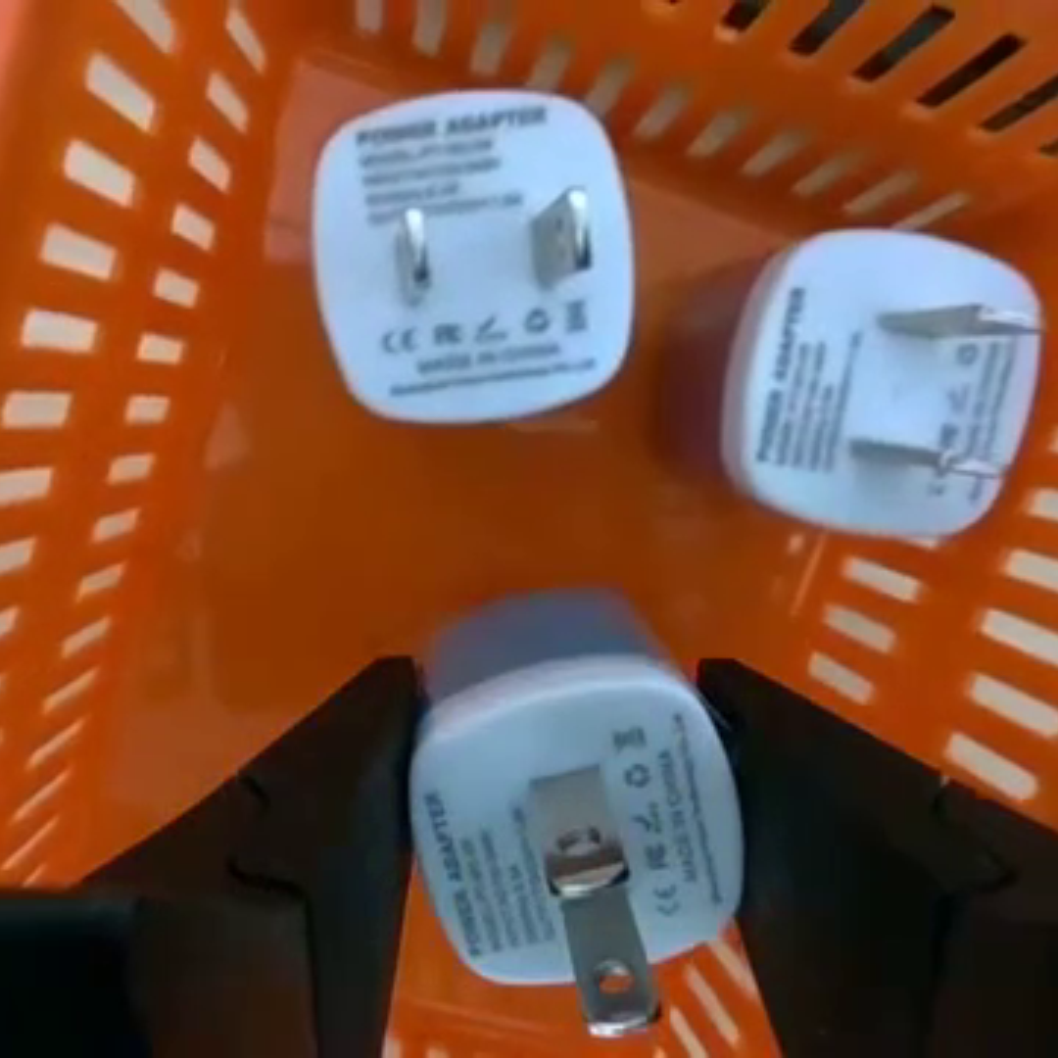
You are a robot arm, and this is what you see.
1. The orange tray at [148, 533]: which way does the white plug adapter at [474, 239] have to move to get there, right or left?
left
2. Down or up in the picture: which way must the orange tray at [148, 533] go to end up at the white plug adapter at [474, 239]?
up
3. Is the white plug adapter at [474, 239] too wide for the robot's fingers, which open to 0.019 m?
yes
